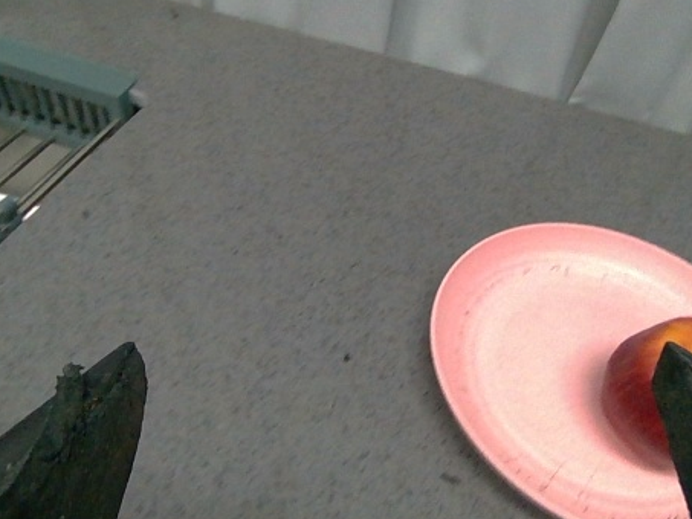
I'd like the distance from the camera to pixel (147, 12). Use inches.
27.2

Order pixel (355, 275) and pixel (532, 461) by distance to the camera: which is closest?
pixel (532, 461)

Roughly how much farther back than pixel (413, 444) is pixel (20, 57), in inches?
9.5

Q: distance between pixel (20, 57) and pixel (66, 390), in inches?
24.6

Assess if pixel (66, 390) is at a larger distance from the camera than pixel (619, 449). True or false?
False

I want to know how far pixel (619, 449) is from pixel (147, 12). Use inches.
25.4

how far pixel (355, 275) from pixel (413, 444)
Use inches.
5.2

